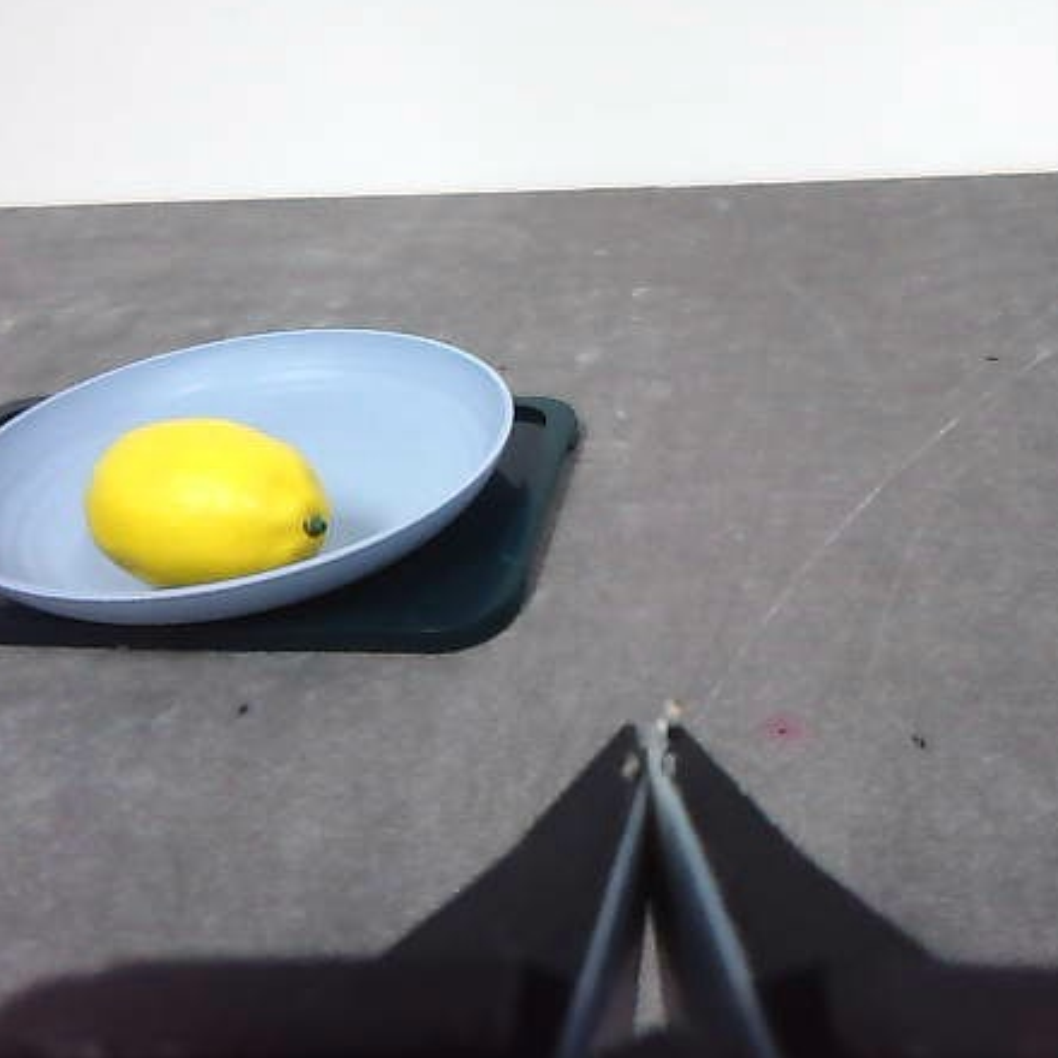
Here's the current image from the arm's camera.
Any idea how wide the lemon is? Report lengths in centimetres. Digits only.

6.9

What distance is the plate from the camera at? Report lengths in centimetres. Digits only.

44.8

Can you tell how far the lemon is from the camera? Report lengths in centimetres. Digits only.

32.6

